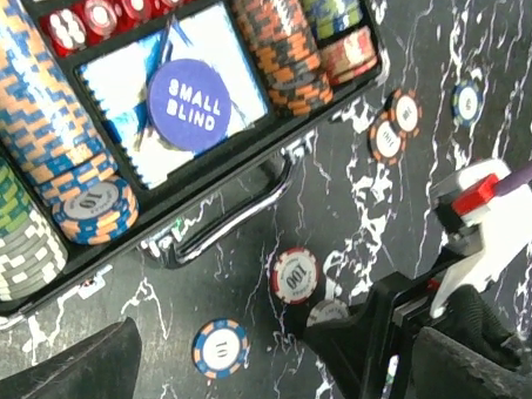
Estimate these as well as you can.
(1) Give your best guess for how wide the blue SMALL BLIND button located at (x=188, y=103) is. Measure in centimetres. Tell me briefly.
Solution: Edge to edge, the blue SMALL BLIND button located at (x=188, y=103) spans 4.5 cm.
